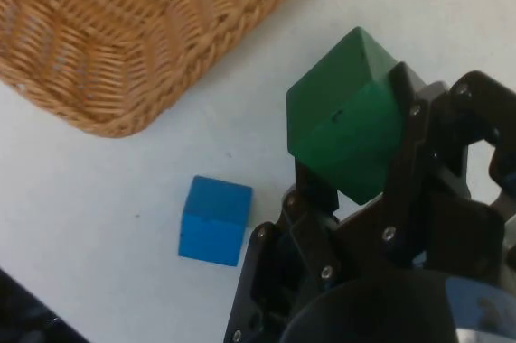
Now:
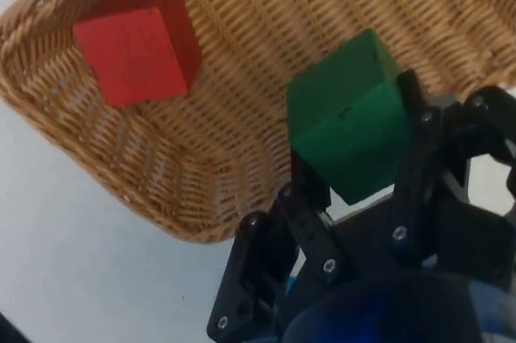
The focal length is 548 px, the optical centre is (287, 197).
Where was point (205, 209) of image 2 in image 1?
[117, 100]
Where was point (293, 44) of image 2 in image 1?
out of view
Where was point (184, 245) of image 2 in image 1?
[125, 154]
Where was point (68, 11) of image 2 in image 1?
out of view
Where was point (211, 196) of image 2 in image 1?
[123, 86]
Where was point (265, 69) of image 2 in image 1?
out of view
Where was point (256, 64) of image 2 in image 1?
out of view
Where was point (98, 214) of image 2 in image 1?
[31, 125]
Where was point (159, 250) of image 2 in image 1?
[102, 162]
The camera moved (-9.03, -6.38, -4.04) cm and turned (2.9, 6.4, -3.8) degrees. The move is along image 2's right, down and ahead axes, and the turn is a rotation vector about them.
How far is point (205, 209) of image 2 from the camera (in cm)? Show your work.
Match in image 1: (117, 100)
Lens distortion: small
With the camera's turn undone = (117, 100) rotated by (-2.9, -6.4, 3.8) degrees = (55, 112)
Shift in x = 55 − 205 = -150 px
Pixels from centre = 55 − 287 = -232 px
Depth = (focal length × move right − pixels from centre × move ahead) ÷ shift = (548 × (-9.03) − (-232) × (-4.04)) ÷ (-150) = (-4948.44 − 937.28) ÷ (-150) = -5885.72 ÷ (-150) = 39.2 cm
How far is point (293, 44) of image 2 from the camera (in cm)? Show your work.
Match in image 1: out of view, so can't triangulate
Estimated depth ≈ 34.8 cm
